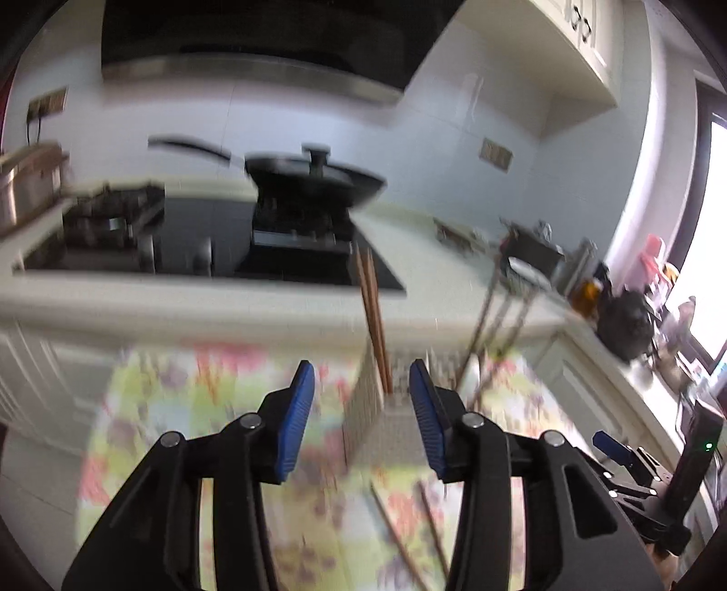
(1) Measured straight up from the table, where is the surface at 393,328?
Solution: Around 8.2 cm.
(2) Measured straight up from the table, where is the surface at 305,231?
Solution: Around 12.8 cm.
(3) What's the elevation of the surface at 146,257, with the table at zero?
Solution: Around 10.9 cm.
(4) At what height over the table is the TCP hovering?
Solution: Around 22.3 cm.
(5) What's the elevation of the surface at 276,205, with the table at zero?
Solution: Around 16.4 cm.
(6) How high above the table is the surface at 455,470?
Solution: Around 25.1 cm.
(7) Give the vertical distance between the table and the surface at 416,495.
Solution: Around 0.0 cm.
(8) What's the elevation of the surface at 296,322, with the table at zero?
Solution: Around 8.8 cm.
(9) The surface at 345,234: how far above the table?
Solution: Around 13.1 cm.
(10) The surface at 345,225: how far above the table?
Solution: Around 14.7 cm.
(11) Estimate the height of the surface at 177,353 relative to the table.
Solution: Around 0.0 cm.
